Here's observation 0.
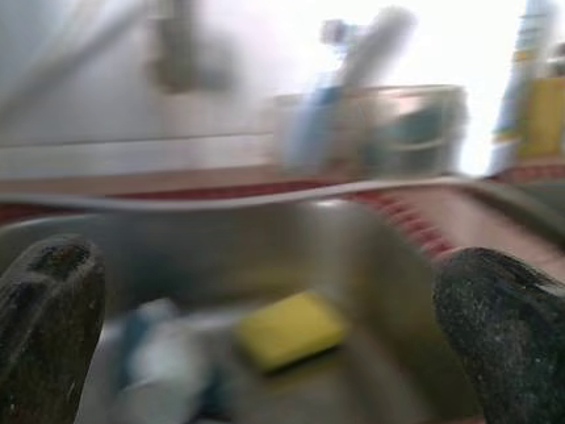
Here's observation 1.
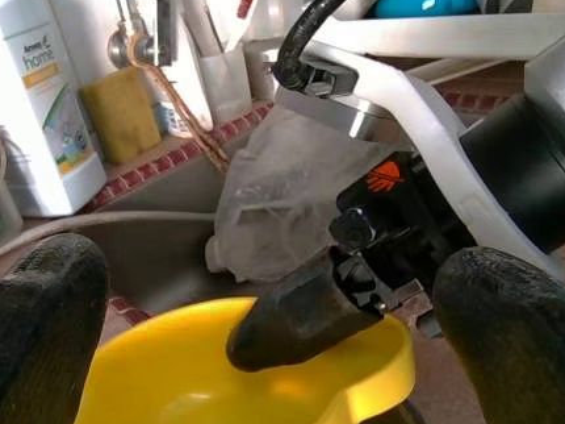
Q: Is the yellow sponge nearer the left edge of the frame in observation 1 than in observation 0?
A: yes
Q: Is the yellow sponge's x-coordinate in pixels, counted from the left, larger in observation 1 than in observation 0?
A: no
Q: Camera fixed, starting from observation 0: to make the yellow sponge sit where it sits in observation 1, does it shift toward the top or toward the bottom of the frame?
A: toward the top
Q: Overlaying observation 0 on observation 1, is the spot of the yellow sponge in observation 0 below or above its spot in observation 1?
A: below
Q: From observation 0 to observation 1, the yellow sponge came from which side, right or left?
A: right
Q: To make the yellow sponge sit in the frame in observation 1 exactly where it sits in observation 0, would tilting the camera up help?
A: yes
